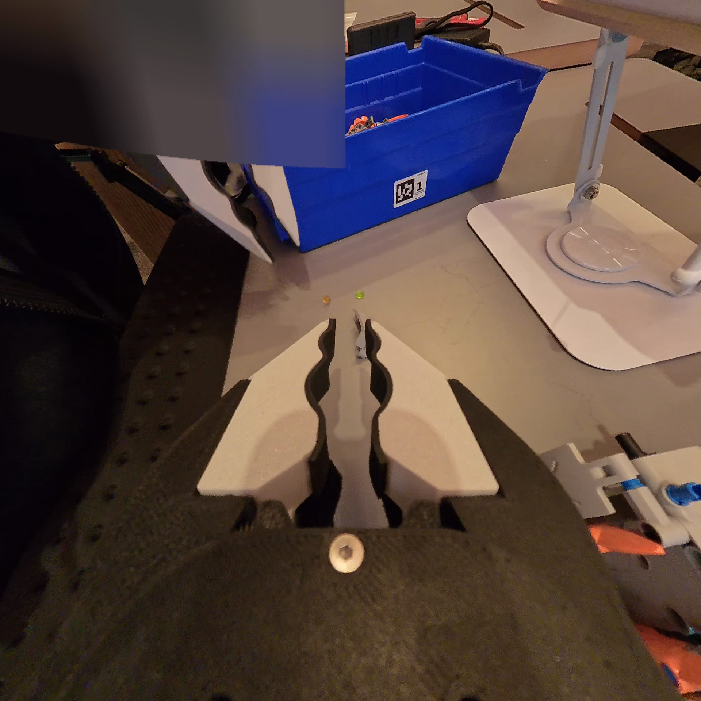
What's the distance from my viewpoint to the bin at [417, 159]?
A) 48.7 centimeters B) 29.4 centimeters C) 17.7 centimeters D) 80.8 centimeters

B)

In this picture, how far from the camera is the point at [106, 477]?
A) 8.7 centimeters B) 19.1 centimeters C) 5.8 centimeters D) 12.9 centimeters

B)

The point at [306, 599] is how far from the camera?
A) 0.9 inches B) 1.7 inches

B)

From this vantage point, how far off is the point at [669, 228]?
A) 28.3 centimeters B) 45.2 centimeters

A)

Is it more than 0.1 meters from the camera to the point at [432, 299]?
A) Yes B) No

A)

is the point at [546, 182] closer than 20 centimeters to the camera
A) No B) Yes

A)

